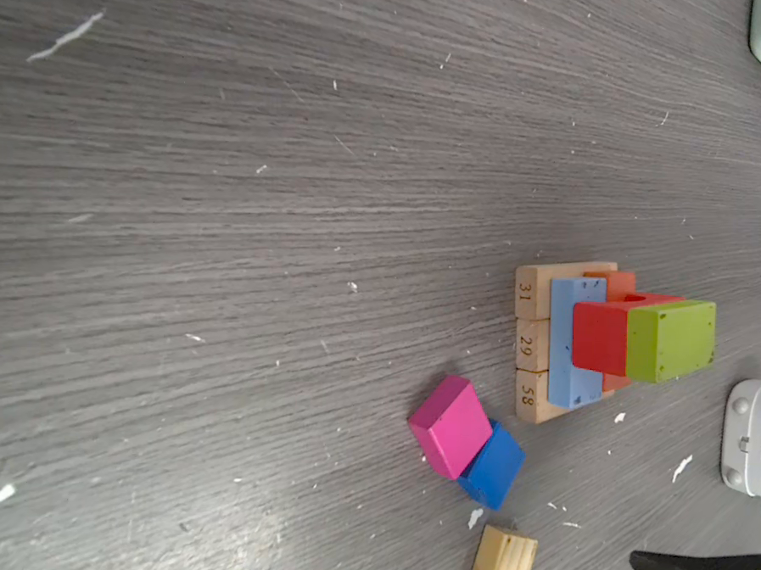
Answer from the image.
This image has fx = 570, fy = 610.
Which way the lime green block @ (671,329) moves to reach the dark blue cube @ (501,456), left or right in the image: left.
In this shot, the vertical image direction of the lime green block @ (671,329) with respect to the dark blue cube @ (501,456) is up.
